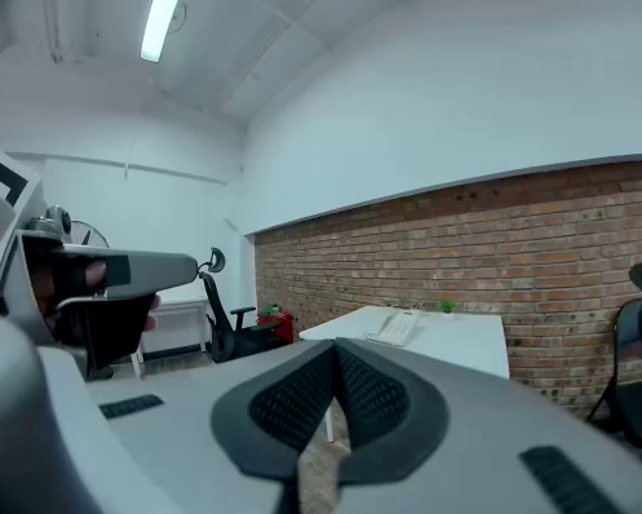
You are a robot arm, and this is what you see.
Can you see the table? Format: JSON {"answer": true}
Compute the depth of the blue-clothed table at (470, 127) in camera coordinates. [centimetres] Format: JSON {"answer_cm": null}
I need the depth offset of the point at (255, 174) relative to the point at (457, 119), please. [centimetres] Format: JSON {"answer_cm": 148}
